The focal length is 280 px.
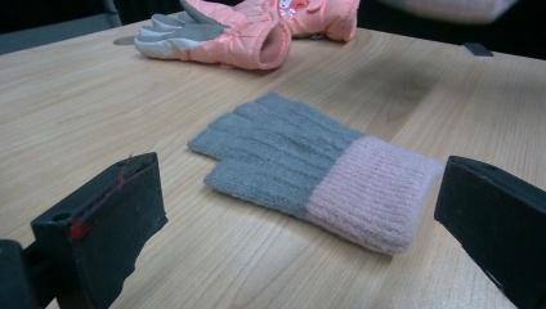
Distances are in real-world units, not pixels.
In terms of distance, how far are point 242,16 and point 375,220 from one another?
30.7 cm

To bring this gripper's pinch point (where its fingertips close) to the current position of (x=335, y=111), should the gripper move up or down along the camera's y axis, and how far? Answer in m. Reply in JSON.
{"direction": "up", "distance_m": 0.046}

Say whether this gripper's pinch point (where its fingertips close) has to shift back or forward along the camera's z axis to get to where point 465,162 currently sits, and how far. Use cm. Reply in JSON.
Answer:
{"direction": "back", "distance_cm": 3.2}

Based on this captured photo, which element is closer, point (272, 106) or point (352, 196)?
point (352, 196)

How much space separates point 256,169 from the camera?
0.572 feet

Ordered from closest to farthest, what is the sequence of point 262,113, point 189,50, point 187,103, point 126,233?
point 126,233 → point 262,113 → point 187,103 → point 189,50

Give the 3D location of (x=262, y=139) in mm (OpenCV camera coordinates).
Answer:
(-8, -11, 198)

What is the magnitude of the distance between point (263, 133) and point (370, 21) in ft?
1.167

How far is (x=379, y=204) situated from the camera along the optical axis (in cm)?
14.2

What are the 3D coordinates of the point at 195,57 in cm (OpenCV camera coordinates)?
(-9.1, -11.4, 32.7)

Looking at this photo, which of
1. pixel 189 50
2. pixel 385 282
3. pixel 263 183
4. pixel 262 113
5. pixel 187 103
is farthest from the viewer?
pixel 189 50

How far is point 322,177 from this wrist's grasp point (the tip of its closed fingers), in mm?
53

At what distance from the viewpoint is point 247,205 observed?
16.6 centimetres

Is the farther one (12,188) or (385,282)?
(12,188)

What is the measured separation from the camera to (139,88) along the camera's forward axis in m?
0.290

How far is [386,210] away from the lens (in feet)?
0.453

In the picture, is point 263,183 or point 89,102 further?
point 89,102

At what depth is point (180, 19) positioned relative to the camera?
14.54 inches

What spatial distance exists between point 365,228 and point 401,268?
2.6 cm

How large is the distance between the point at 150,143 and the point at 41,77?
0.212 metres

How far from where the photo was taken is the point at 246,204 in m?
0.166

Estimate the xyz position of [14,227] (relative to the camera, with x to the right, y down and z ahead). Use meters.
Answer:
(-0.144, 0.040, 0.155)

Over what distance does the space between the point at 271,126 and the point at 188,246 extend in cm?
10.5

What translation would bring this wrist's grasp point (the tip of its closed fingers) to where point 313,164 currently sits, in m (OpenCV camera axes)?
(0.016, -0.002, 0.060)

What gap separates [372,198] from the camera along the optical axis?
14.5 centimetres

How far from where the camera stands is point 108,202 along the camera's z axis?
6.4 centimetres

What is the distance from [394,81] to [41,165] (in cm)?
31.8
